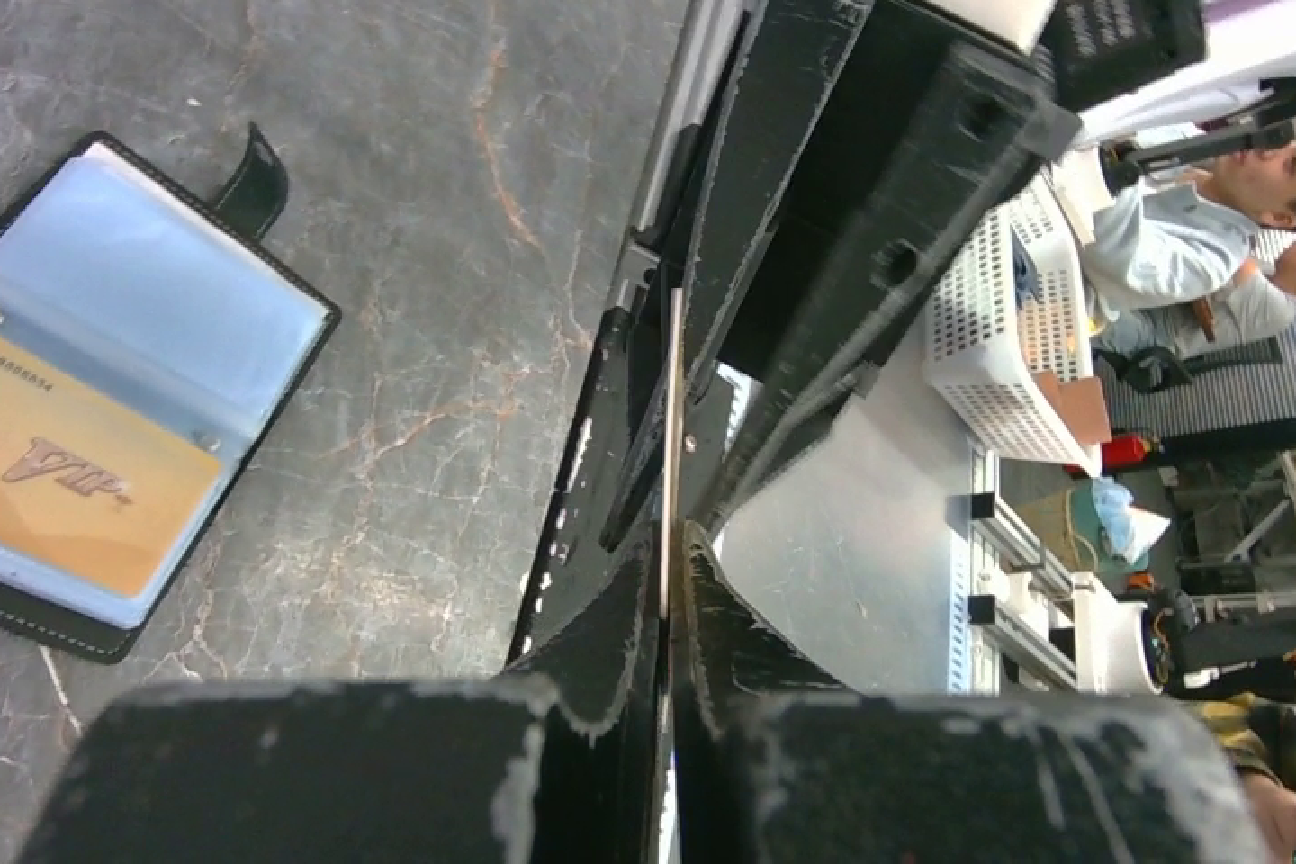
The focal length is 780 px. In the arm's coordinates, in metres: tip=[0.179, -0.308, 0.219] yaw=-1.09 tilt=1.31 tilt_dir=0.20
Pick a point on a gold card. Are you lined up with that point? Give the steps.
Gold card: pixel (44, 479)
Where the gripper would land if lowered vertically: (267, 606)
Offset right in the picture: about -0.076 m
Offset up in the picture: about 0.034 m
Picture right, in the arm's axes = (cos(yaw), sin(yaw)) = (cos(-1.09), sin(-1.09)) = (0.462, -0.887)
Picture up, in the arm's axes = (-sin(yaw), cos(yaw)) = (0.887, 0.462)
Move = offset right * picture right + offset up * picture up = -0.076 * (0.462, -0.887) + 0.034 * (0.887, 0.462) = (-0.005, 0.083) m
Goal = tip + move = (0.179, -0.308) + (-0.005, 0.083) = (0.174, -0.225) m
Distance to move = sqrt((-0.005)^2 + 0.083^2) = 0.083 m
Lined up (within 0.02 m)? 0.083 >= 0.02, so no
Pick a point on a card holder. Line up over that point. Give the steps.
Card holder: pixel (83, 387)
Where the gripper would land if lowered vertically: (267, 606)
Offset right in the picture: about -0.072 m
Offset up in the picture: about 0.066 m
Picture right, in the arm's axes = (cos(yaw), sin(yaw)) = (cos(-1.09), sin(-1.09)) = (0.462, -0.887)
Picture up, in the arm's axes = (-sin(yaw), cos(yaw)) = (0.887, 0.462)
Move = offset right * picture right + offset up * picture up = -0.072 * (0.462, -0.887) + 0.066 * (0.887, 0.462) = (0.025, 0.094) m
Goal = tip + move = (0.179, -0.308) + (0.025, 0.094) = (0.204, -0.214) m
Distance to move = sqrt(0.025^2 + 0.094^2) = 0.097 m
Lined up to begin with (within 0.02 m)? 0.097 >= 0.02, so no
